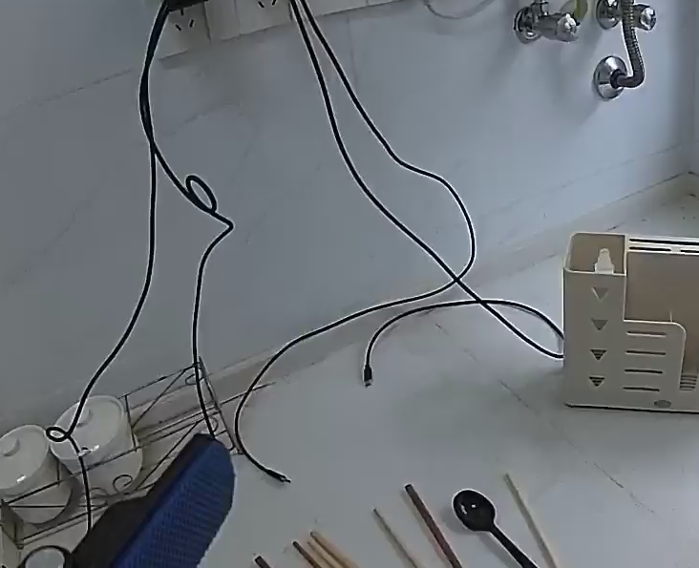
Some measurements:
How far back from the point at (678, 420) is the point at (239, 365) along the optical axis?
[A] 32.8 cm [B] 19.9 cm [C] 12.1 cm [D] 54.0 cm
B
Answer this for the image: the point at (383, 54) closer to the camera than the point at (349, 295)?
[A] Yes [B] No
A
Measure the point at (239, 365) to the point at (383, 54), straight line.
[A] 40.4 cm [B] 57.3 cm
A
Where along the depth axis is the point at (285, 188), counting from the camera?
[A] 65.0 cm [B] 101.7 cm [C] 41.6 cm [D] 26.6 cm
A
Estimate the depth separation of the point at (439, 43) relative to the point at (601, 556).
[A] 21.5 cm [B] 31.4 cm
A
